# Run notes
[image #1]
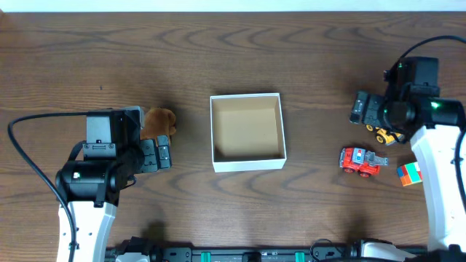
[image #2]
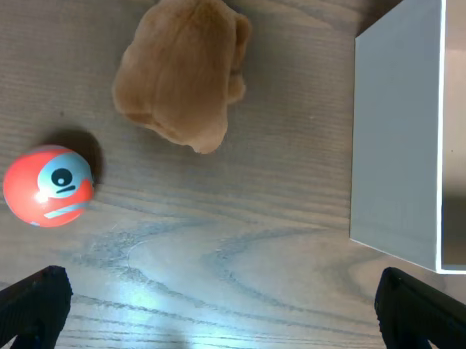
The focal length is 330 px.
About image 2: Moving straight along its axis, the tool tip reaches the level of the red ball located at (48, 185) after 12 centimetres.
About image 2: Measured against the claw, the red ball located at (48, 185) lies left.
